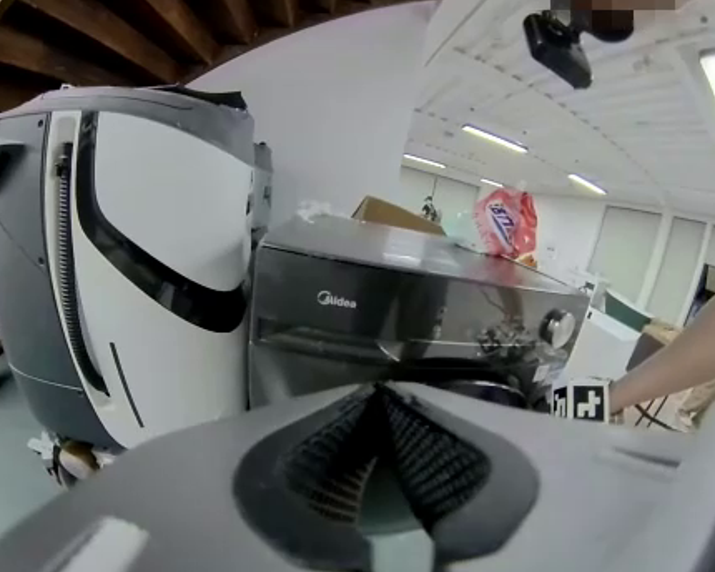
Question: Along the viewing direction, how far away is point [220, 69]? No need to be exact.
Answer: 1.1 m

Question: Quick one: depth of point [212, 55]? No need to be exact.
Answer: 1.0 m

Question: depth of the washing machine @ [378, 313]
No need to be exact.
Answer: 0.3 m

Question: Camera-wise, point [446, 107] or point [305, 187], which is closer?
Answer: Point [305, 187]

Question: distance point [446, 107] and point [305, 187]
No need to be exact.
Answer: 2.9 m

